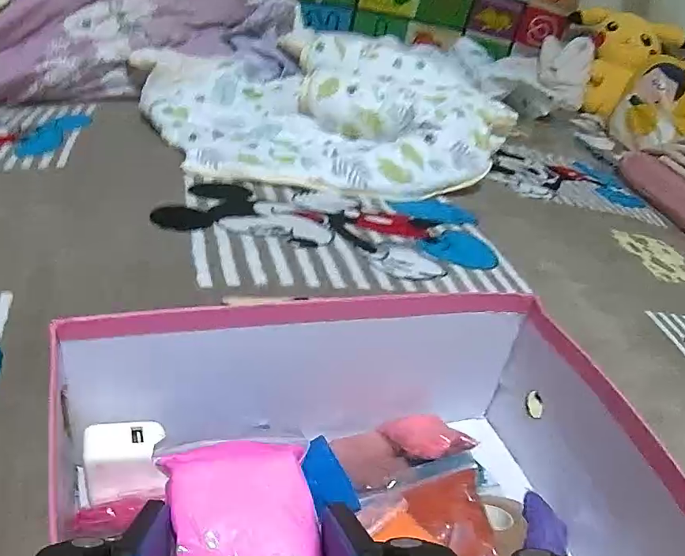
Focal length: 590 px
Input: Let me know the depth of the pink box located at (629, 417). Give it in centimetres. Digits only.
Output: 28.9
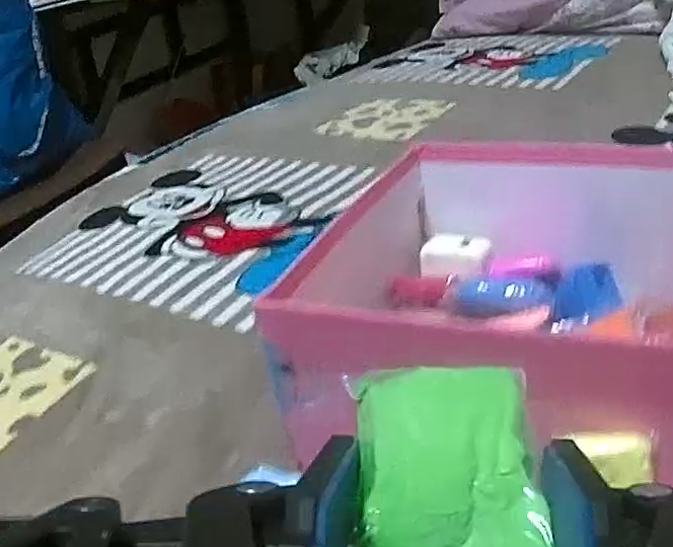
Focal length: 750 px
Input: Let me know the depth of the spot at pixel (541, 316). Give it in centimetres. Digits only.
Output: 40.6
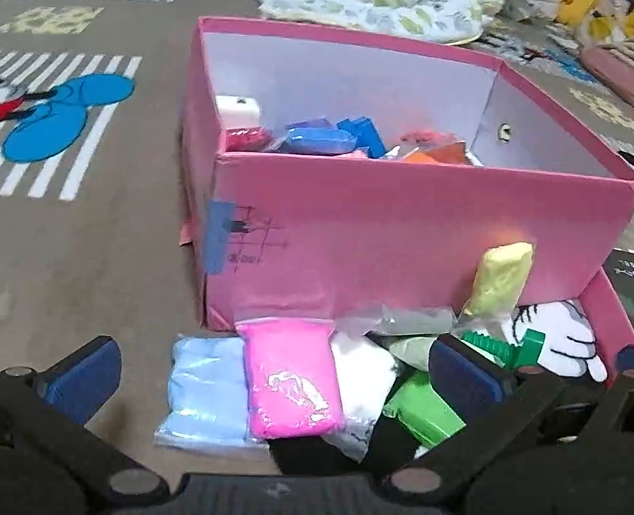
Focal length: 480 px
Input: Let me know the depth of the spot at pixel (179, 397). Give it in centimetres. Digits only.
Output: 20.5
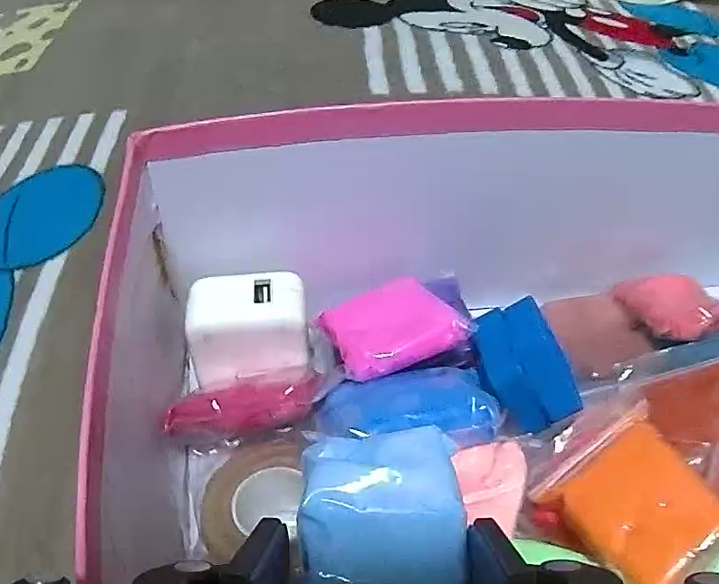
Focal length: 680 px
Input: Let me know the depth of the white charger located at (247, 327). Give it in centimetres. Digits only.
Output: 24.4
